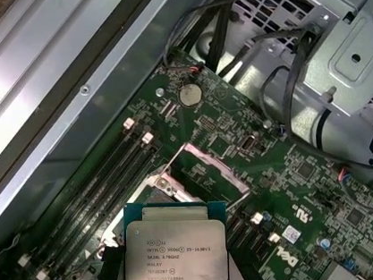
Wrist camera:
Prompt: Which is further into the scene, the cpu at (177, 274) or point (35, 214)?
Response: Point (35, 214)

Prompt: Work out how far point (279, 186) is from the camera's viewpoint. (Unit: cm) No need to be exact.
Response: 33cm

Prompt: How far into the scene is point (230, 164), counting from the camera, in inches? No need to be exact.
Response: 13in

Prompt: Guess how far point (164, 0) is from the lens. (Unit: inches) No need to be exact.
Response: 7in

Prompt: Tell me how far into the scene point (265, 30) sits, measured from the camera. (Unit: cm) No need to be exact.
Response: 33cm

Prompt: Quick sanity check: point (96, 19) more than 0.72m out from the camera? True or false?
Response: False

